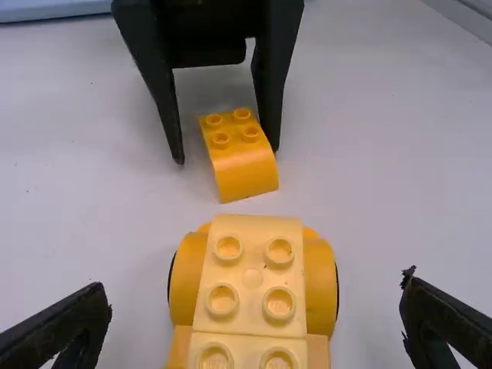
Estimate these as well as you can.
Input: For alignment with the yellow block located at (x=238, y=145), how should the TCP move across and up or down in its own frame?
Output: 8 mm left, 23 mm up
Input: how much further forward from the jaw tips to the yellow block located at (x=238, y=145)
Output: 81 mm
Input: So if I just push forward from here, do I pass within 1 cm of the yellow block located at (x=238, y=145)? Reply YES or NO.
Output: NO
